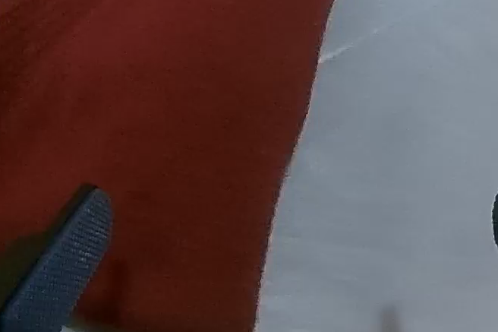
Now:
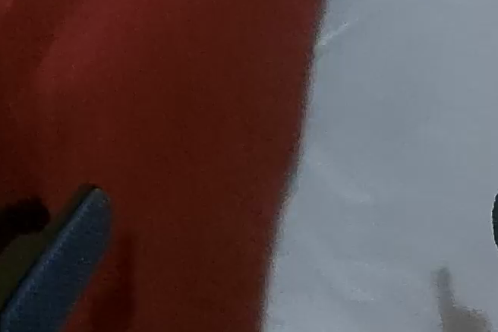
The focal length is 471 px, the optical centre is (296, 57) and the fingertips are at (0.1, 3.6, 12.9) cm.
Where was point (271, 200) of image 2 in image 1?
[269, 190]
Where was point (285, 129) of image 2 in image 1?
[286, 131]
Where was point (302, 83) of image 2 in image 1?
[305, 93]
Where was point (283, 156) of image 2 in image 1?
[282, 155]
